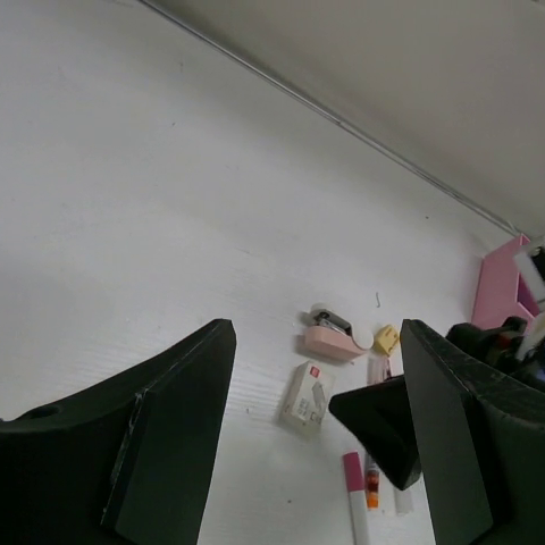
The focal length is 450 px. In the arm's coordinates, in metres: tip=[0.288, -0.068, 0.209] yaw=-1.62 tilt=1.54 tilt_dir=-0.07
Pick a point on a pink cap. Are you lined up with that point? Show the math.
Pink cap: pixel (351, 460)
Spot straight below the gripper: (140, 457)
Error right in the image: about 0.168 m
Error up in the image: about 0.024 m
Image right, in the arm's axes = (cos(yaw), sin(yaw)) = (cos(-1.62), sin(-1.62)) = (-0.049, -0.999)
Image up, in the arm's axes = (-sin(yaw), cos(yaw)) = (0.999, -0.049)
Move = error right * image right + error up * image up = 0.168 * (-0.049, -0.999) + 0.024 * (0.999, -0.049) = (0.016, -0.169) m
Goal = tip + move = (0.288, -0.068) + (0.016, -0.169) = (0.304, -0.237) m
Length of the move = sqrt(0.016^2 + (-0.169)^2) = 0.170 m
Lined up (within 0.02 m)? 0.170 >= 0.02, so no
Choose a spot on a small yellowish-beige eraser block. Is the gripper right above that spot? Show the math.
Small yellowish-beige eraser block: pixel (387, 337)
Spot straight below the gripper: (140, 457)
Error right in the image: about 0.210 m
Error up in the image: about 0.150 m
Image right, in the arm's axes = (cos(yaw), sin(yaw)) = (cos(-1.62), sin(-1.62)) = (-0.049, -0.999)
Image up, in the arm's axes = (-sin(yaw), cos(yaw)) = (0.999, -0.049)
Move = error right * image right + error up * image up = 0.210 * (-0.049, -0.999) + 0.150 * (0.999, -0.049) = (0.140, -0.217) m
Goal = tip + move = (0.288, -0.068) + (0.140, -0.217) = (0.428, -0.285) m
Length of the move = sqrt(0.140^2 + (-0.217)^2) = 0.258 m
Lined up (within 0.02 m)? 0.258 >= 0.02, so no
